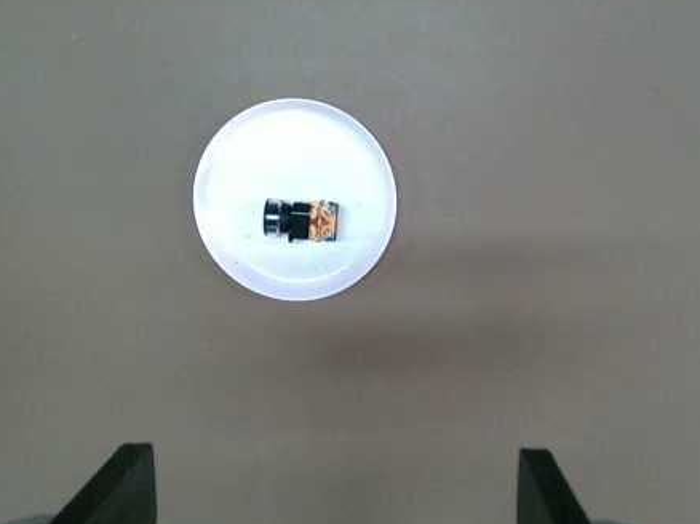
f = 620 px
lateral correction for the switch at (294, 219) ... left
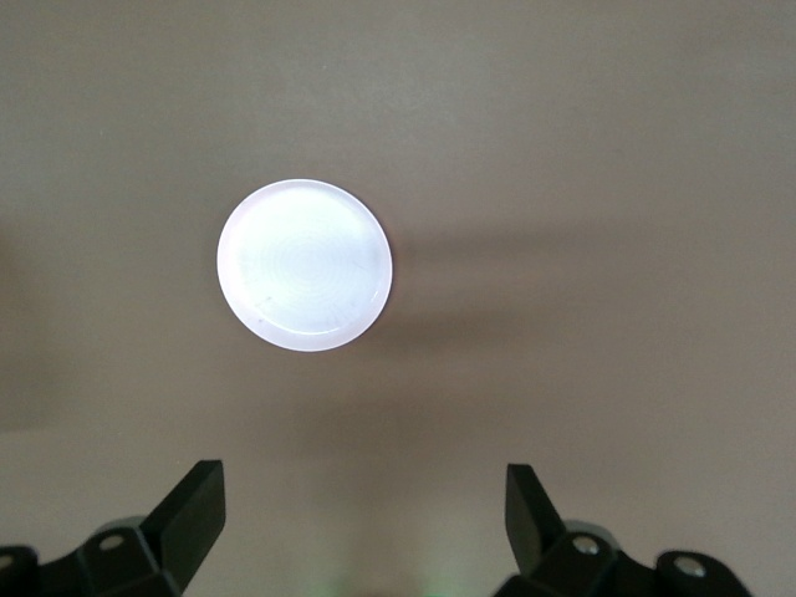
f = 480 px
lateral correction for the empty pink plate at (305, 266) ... left
